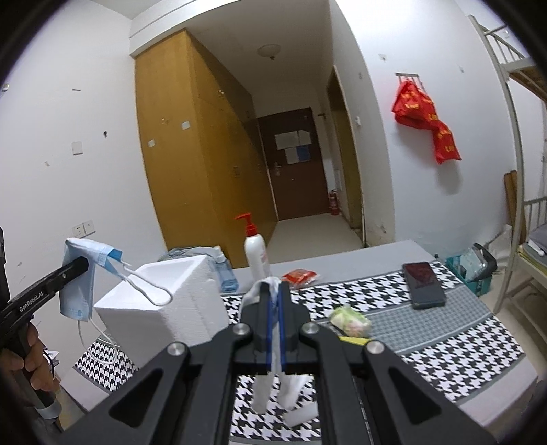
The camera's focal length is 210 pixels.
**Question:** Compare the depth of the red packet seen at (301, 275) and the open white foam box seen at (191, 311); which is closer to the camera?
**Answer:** The open white foam box

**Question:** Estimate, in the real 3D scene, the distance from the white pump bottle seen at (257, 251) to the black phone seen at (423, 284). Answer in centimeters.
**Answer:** 38.3 cm

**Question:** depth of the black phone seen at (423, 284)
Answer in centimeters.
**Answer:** 35.1 cm

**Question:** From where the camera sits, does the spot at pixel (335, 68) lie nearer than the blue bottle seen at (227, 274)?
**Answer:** No

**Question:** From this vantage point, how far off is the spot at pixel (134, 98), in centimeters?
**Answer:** 135.2 cm

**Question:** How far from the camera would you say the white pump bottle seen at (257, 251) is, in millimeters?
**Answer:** 474 mm

